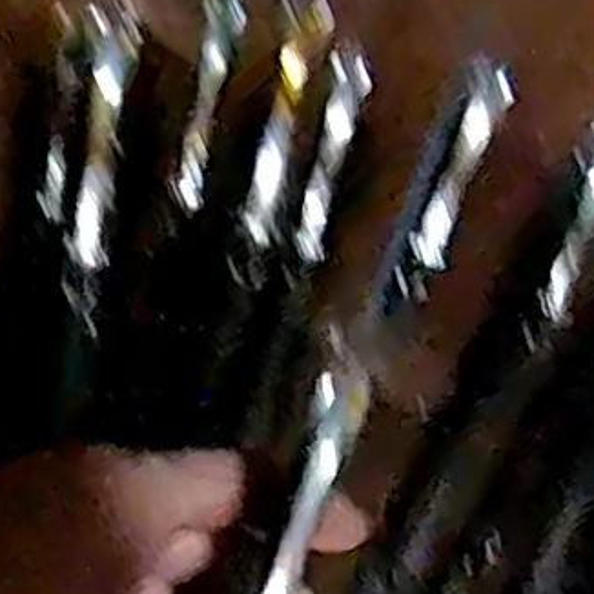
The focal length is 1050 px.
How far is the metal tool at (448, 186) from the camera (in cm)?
33.8
